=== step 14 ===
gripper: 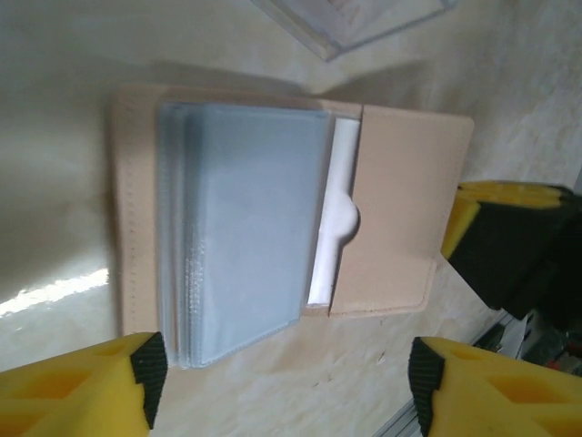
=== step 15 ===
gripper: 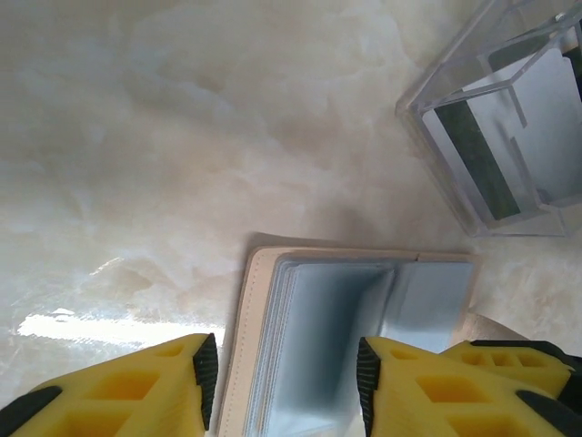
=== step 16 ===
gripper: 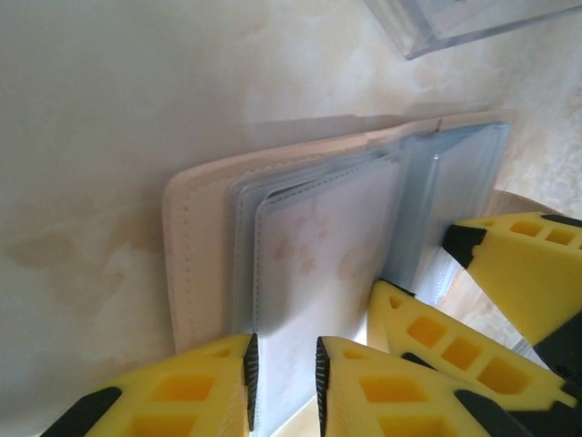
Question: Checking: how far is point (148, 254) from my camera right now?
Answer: 7.6 centimetres

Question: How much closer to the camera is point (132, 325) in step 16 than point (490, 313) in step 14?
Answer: 37.4 centimetres

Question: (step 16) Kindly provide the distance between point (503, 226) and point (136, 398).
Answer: 14.9 centimetres

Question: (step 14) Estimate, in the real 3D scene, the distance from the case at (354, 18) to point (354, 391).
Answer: 25.0 centimetres

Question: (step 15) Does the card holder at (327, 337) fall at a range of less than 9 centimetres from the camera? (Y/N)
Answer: N

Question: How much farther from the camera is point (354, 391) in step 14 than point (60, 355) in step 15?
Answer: 13.9 centimetres

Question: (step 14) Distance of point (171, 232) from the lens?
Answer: 12.2 centimetres

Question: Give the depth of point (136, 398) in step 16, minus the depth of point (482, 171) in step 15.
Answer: -12.2 centimetres

